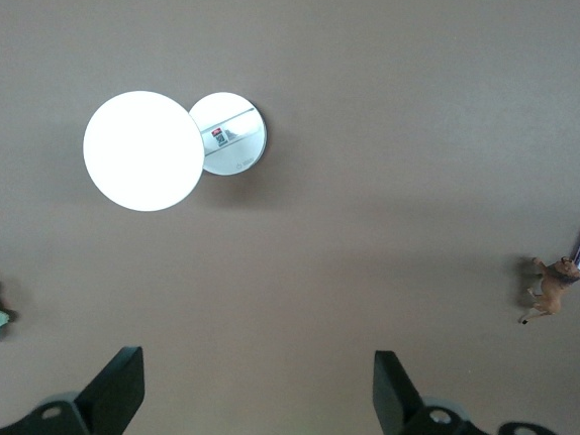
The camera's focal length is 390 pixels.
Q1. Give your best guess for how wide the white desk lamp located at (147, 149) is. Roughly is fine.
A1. My estimate is 10 cm.

